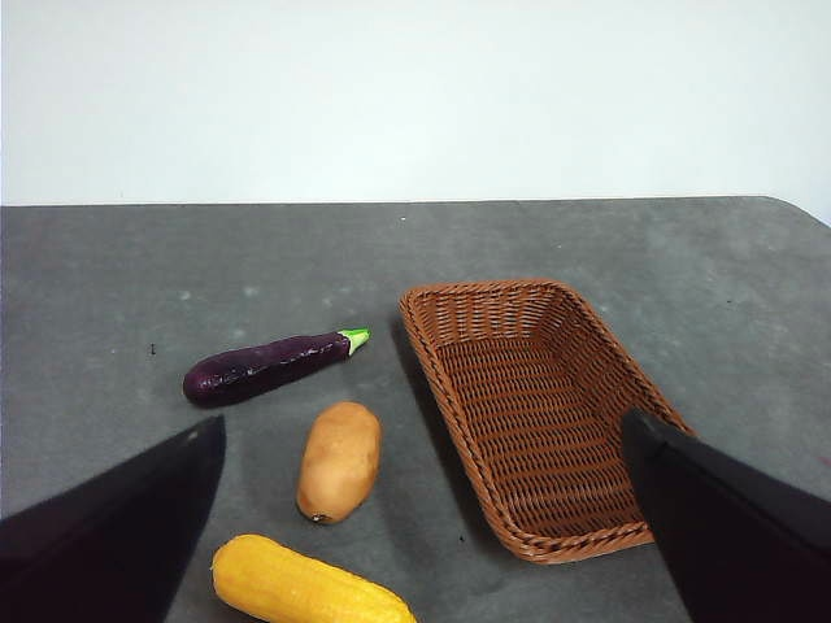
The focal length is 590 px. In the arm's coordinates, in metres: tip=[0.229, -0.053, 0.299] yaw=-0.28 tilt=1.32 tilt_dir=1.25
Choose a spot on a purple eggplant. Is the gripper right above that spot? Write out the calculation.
Purple eggplant: pixel (266, 364)
Spot straight below the gripper: below the picture
Gap right in the picture ≈ -0.102 m
Gap up in the picture ≈ 0.301 m
Picture right, in the arm's axes = (cos(yaw), sin(yaw)) = (cos(-0.28), sin(-0.28)) = (0.961, -0.276)
Picture up, in the arm's axes = (-sin(yaw), cos(yaw)) = (0.276, 0.961)
Move = gap right × picture right + gap up × picture up = -0.102 × (0.961, -0.276) + 0.301 × (0.276, 0.961) = (-0.015, 0.317) m
New position = tip + move = (0.229, -0.053) + (-0.015, 0.317) = (0.214, 0.264) m
Distance to move = √((-0.015)² + 0.317²) = 0.317 m
Lined up (within 0.02 m)? 0.317 ≥ 0.02, so no
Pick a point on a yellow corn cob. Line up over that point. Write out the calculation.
Yellow corn cob: pixel (305, 588)
Spot straight below the gripper: below the picture
Gap right in the picture ≈ -0.036 m
Gap up in the picture ≈ 0.103 m
Picture right, in the arm's axes = (cos(yaw), sin(yaw)) = (cos(-0.28), sin(-0.28)) = (0.961, -0.276)
Picture up, in the arm's axes = (-sin(yaw), cos(yaw)) = (0.276, 0.961)
Move = gap right × picture right + gap up × picture up = -0.036 × (0.961, -0.276) + 0.103 × (0.276, 0.961) = (-0.006, 0.109) m
New position = tip + move = (0.229, -0.053) + (-0.006, 0.109) = (0.223, 0.056) m
Distance to move = √((-0.006)² + 0.109²) = 0.109 m
Lined up already (within 0.02 m)? 0.109 ≥ 0.02, so no
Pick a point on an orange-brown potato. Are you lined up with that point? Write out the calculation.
Orange-brown potato: pixel (342, 461)
Spot straight below the gripper: below the picture
Gap right in the picture ≈ -0.025 m
Gap up in the picture ≈ 0.187 m
Picture right, in the arm's axes = (cos(yaw), sin(yaw)) = (cos(-0.28), sin(-0.28)) = (0.961, -0.276)
Picture up, in the arm's axes = (-sin(yaw), cos(yaw)) = (0.276, 0.961)
Move = gap right × picture right + gap up × picture up = -0.025 × (0.961, -0.276) + 0.187 × (0.276, 0.961) = (0.028, 0.187) m
New position = tip + move = (0.229, -0.053) + (0.028, 0.187) = (0.257, 0.134) m
Distance to move = √(0.028² + 0.187²) = 0.189 m
Lined up (within 0.02 m)? 0.189 ≥ 0.02, so no
